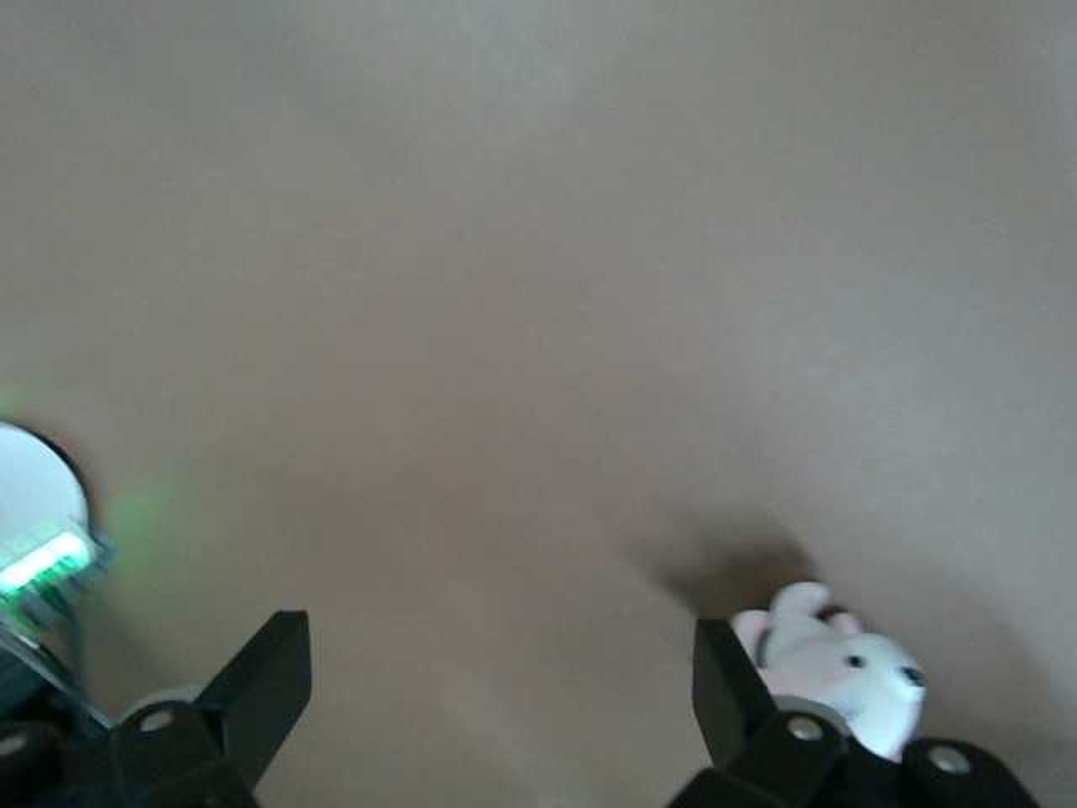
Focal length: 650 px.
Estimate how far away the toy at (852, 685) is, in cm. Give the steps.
True size: about 15.8 cm
Edges: (757, 609), (910, 732)
Apparent size = sqrt((910 - 757)^2 + (732 - 609)^2) = 196 px
Distance = focal length * true size / apparent size = 650 * 15.8 / 196 = 52.4 cm
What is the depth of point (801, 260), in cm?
50.8
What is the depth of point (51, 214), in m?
0.553
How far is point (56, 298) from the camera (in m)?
0.577
